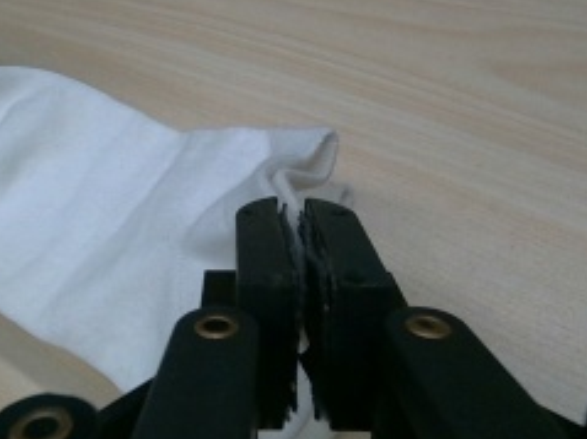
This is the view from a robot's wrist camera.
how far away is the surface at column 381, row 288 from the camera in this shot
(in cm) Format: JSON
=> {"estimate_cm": 7.6}
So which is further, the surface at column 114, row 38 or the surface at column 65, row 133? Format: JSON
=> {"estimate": "surface at column 114, row 38"}
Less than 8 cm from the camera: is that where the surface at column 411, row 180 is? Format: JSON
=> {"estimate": false}
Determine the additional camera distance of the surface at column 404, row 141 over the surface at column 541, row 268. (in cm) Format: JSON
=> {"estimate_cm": 2.9}
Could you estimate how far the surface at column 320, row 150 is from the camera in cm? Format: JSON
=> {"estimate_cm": 13.7}
